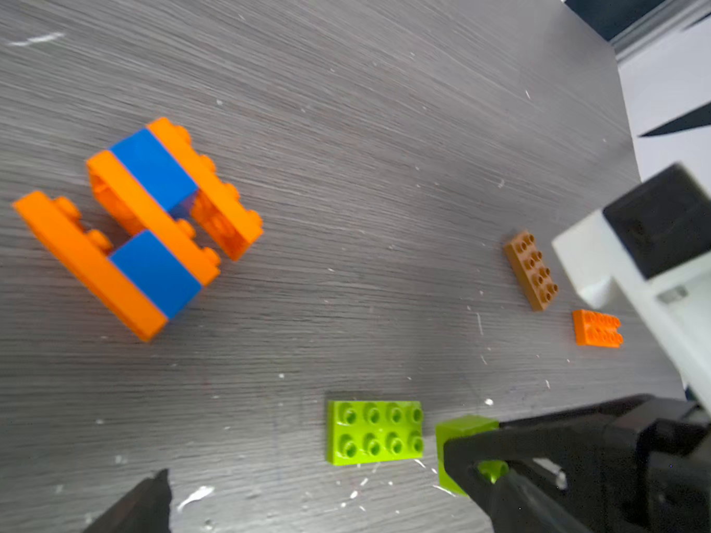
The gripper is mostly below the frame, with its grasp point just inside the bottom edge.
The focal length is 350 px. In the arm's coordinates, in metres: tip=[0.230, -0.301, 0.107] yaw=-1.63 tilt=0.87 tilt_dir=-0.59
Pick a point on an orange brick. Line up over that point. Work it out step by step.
Orange brick: pixel (541, 290)
Where the gripper would land: (228, 455)
Error right in the image ≈ 0.268 m
Error up in the image ≈ 0.110 m
Image right, in the arm's axes = (cos(yaw), sin(yaw)) = (cos(-1.63), sin(-1.63)) = (-0.059, -0.998)
Image up, in the arm's axes = (-sin(yaw), cos(yaw)) = (0.998, -0.059)
Move = error right * image right + error up * image up = 0.268 * (-0.059, -0.998) + 0.110 * (0.998, -0.059) = (0.094, -0.274) m
Goal = tip + move = (0.230, -0.301) + (0.094, -0.274) = (0.324, -0.575) m
Length of the move = sqrt(0.094^2 + (-0.274)^2) = 0.290 m
Lined up already (within 0.02 m)? 0.290 >= 0.02, so no
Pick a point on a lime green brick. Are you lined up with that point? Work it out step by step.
Lime green brick: pixel (374, 431)
Where the gripper would land: (228, 455)
Error right in the image ≈ 0.080 m
Error up in the image ≈ 0.007 m
Image right, in the arm's axes = (cos(yaw), sin(yaw)) = (cos(-1.63), sin(-1.63)) = (-0.059, -0.998)
Image up, in the arm's axes = (-sin(yaw), cos(yaw)) = (0.998, -0.059)
Move = error right * image right + error up * image up = 0.080 * (-0.059, -0.998) + 0.007 * (0.998, -0.059) = (0.002, -0.080) m
Goal = tip + move = (0.230, -0.301) + (0.002, -0.080) = (0.232, -0.381) m
Length of the move = sqrt(0.002^2 + (-0.080)^2) = 0.080 m
Lined up (within 0.02 m)? 0.080 >= 0.02, so no
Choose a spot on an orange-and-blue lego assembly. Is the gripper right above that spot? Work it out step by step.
Orange-and-blue lego assembly: pixel (155, 184)
Where the gripper would land: (228, 455)
Error right in the image ≈ -0.047 m
Error up in the image ≈ 0.108 m
Image right, in the arm's axes = (cos(yaw), sin(yaw)) = (cos(-1.63), sin(-1.63)) = (-0.059, -0.998)
Image up, in the arm's axes = (-sin(yaw), cos(yaw)) = (0.998, -0.059)
Move = error right * image right + error up * image up = -0.047 * (-0.059, -0.998) + 0.108 * (0.998, -0.059) = (0.111, 0.041) m
Goal = tip + move = (0.230, -0.301) + (0.111, 0.041) = (0.341, -0.260) m
Length of the move = sqrt(0.111^2 + 0.041^2) = 0.118 m
Lined up (within 0.02 m)? 0.118 >= 0.02, so no
